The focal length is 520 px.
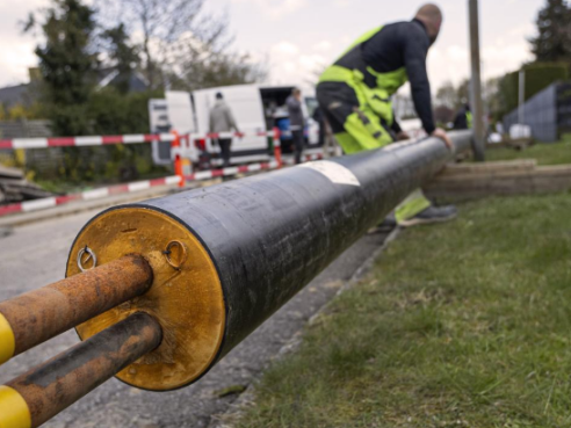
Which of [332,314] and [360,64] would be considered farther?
[360,64]

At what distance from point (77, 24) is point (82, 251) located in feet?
56.3

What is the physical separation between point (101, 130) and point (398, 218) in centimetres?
1383

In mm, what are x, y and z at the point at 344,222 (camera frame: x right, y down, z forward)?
(166, 24, 1521)

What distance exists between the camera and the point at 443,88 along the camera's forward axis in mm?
56974

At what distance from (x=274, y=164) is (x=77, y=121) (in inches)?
258

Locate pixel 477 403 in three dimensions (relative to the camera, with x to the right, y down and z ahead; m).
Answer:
(0.58, 0.57, 1.61)

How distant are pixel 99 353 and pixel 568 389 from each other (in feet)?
4.76

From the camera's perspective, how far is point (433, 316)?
2.26 m

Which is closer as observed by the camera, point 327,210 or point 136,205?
point 136,205

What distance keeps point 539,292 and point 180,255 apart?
6.86 feet

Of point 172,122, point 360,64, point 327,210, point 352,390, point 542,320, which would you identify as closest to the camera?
point 327,210

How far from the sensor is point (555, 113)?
1865cm

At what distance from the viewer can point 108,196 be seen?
895cm

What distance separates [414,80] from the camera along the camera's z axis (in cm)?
416

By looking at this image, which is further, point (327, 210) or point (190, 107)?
point (190, 107)

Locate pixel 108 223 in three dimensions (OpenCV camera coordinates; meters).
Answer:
(-0.34, 0.02, 0.97)

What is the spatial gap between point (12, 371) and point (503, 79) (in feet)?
133

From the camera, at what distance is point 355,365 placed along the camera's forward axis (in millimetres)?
1906

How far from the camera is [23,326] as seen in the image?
696 mm

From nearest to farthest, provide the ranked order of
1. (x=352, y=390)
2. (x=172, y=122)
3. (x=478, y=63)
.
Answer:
(x=352, y=390) < (x=478, y=63) < (x=172, y=122)

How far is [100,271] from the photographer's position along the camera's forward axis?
855 mm

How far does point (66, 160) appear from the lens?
15.0m
